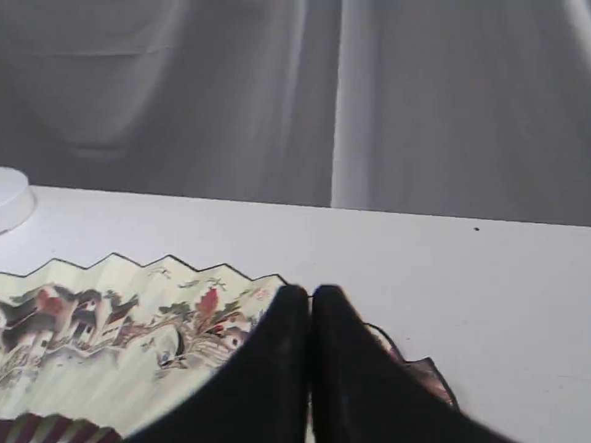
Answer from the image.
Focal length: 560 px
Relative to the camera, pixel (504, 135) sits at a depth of 126 centimeters.
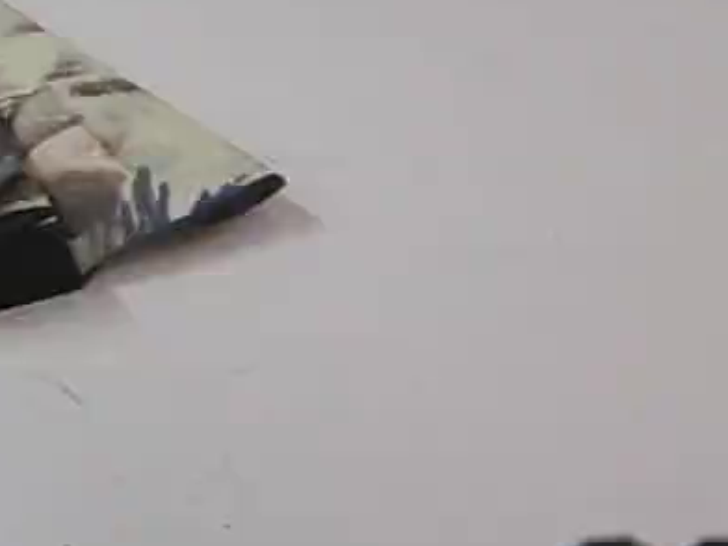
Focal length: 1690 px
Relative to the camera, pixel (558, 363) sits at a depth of 45 centimeters.
